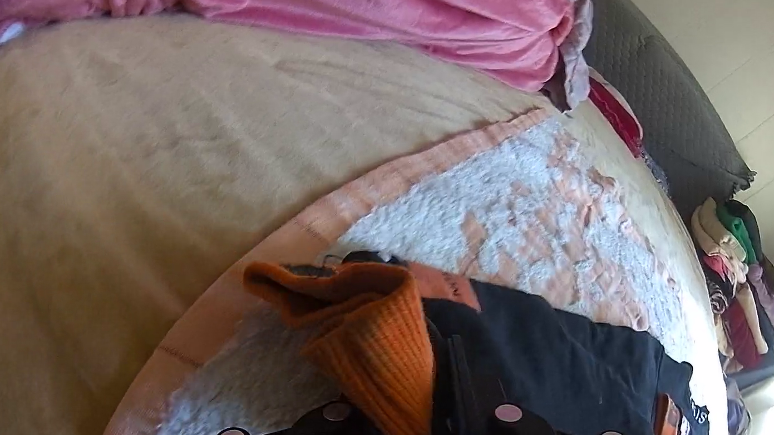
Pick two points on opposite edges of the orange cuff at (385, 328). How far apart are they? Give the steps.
True span ≈ 3.3 cm
Edges: (327, 375), (422, 299)
Apparent span = √((422 - 327)² + (375 - 299)²) = 122 px
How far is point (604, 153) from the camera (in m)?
0.714
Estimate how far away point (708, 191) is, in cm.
147.1
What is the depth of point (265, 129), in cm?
16.2
